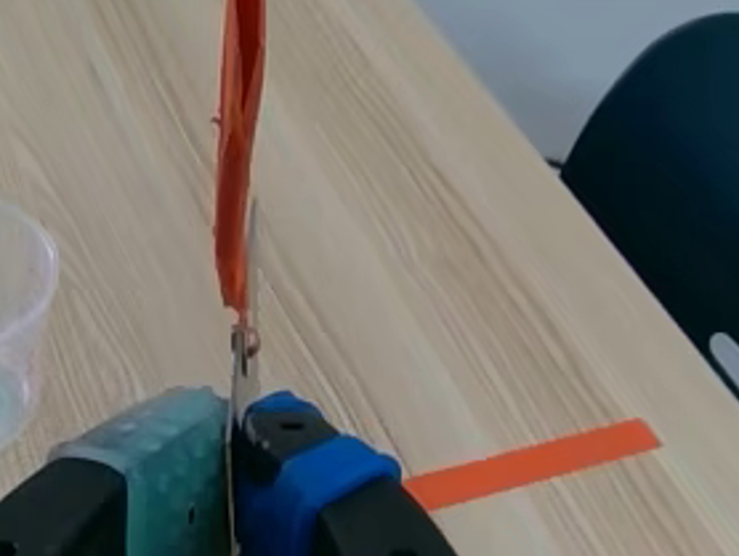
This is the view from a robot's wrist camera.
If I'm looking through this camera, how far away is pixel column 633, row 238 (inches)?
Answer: 32.0 inches.
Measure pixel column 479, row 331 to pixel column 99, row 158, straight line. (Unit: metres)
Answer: 0.239 metres.
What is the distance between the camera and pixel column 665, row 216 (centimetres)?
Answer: 78.5 centimetres.
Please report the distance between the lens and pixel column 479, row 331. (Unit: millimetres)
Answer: 569 millimetres.
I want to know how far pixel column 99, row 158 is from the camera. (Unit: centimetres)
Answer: 60.6 centimetres.
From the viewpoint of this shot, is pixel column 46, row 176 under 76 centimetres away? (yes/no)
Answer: Yes.
